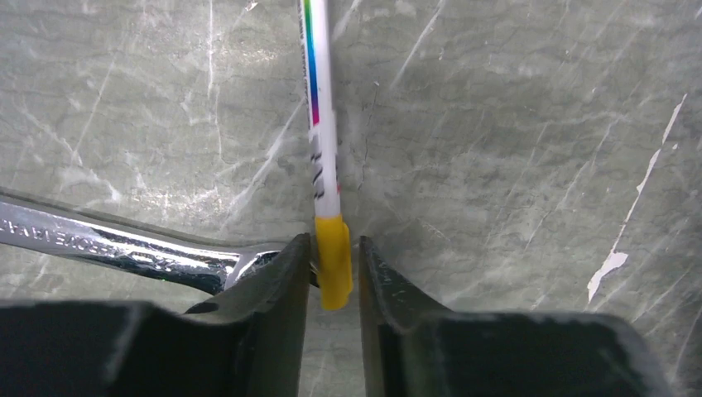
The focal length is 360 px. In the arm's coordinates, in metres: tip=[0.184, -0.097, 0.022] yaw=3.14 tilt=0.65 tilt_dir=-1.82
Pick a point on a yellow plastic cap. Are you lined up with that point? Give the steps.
Yellow plastic cap: pixel (334, 280)
Spot straight below the gripper: (333, 237)
Error right in the image: about 0.000 m
Error up in the image: about -0.020 m
Image right, in the arm's axes = (cos(yaw), sin(yaw)) = (cos(3.14), sin(3.14)) = (-1.000, 0.002)
Image up, in the arm's axes = (-sin(yaw), cos(yaw)) = (-0.002, -1.000)
Move = error right * image right + error up * image up = 0.000 * (-1.000, 0.002) + (-0.020) * (-0.002, -1.000) = (0.000, 0.020) m
Goal = tip + move = (0.184, -0.097) + (0.000, 0.020) = (0.184, -0.077) m
Length of the move = sqrt(0.000^2 + 0.020^2) = 0.02000 m
Lined up (within 0.02 m)? 0.02000 >= 0.02, so no
